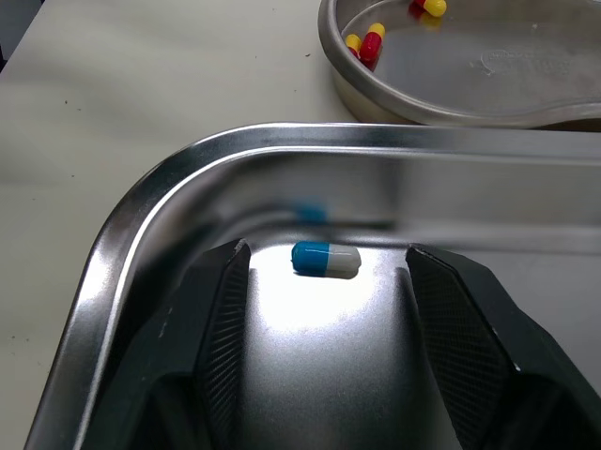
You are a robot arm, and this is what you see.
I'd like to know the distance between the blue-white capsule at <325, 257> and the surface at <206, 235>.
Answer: 0.04 m
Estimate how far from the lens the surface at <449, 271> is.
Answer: 0.08 m
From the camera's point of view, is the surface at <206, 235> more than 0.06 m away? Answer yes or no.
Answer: yes
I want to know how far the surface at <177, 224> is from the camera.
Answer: 0.10 m
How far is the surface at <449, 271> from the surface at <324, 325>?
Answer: 0.04 m
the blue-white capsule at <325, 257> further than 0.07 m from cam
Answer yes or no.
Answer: yes
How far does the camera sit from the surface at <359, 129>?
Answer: 0.10 m
